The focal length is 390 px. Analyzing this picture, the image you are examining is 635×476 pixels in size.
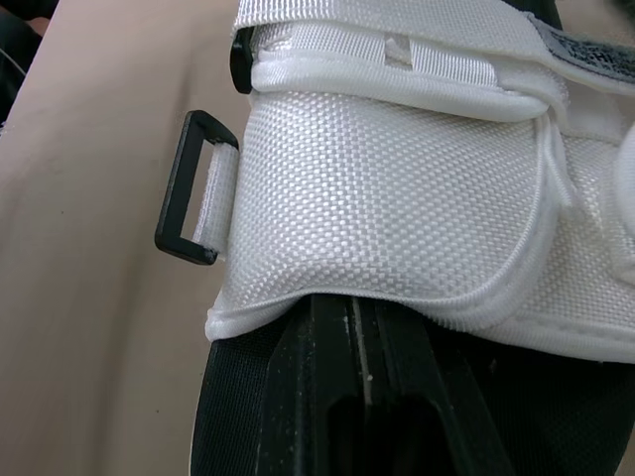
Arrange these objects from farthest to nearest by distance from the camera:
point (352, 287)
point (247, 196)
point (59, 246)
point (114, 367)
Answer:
point (59, 246), point (114, 367), point (247, 196), point (352, 287)

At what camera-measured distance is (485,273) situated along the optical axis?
66 millimetres

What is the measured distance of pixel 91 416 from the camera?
120mm

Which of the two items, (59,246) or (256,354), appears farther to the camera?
(59,246)

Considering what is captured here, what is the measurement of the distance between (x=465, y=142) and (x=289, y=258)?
44 millimetres

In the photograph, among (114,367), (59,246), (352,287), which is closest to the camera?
(352,287)

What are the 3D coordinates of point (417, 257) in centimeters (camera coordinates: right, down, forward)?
(1.7, 0.4, 6.4)

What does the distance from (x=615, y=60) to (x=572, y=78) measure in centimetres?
1.4

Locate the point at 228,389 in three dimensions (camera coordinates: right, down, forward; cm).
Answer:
(-1.9, 3.3, 8.4)

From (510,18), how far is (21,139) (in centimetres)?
23.8

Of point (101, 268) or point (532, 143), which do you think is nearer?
point (532, 143)

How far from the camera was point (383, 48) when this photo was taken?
0.073 m

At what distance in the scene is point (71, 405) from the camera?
12.3cm

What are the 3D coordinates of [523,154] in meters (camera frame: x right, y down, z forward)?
(0.044, -0.017, 0.082)

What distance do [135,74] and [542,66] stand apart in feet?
0.704

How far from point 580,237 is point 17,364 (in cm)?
17.4

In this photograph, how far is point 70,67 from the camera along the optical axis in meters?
0.244

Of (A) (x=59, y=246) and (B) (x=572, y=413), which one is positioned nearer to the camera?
(B) (x=572, y=413)

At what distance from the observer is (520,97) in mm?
84

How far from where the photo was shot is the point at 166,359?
0.125 m

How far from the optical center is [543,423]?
0.252ft

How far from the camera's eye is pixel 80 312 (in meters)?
0.141
